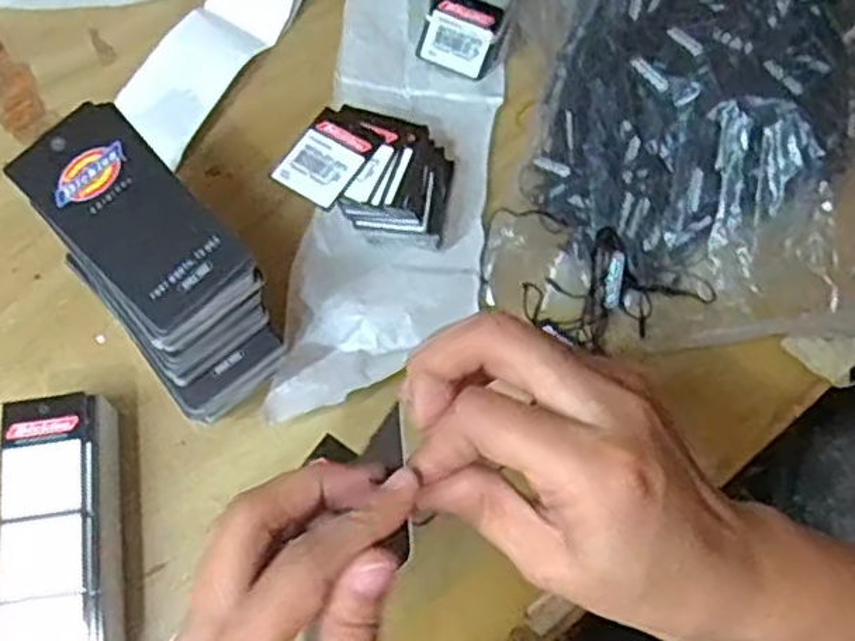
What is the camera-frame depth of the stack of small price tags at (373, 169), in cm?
43.6
